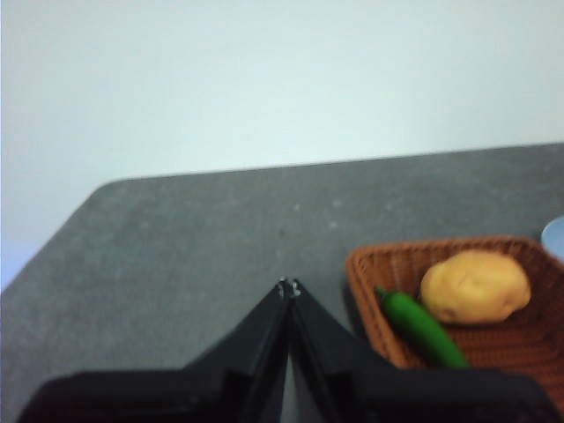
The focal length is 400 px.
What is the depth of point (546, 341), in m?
0.348
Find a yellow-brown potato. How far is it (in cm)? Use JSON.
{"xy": [477, 286], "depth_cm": 34.0}
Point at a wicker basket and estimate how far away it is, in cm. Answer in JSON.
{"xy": [525, 344], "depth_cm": 34.6}
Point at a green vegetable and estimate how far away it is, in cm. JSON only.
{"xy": [410, 319], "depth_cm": 34.2}
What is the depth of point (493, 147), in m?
0.838
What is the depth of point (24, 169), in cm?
77.4
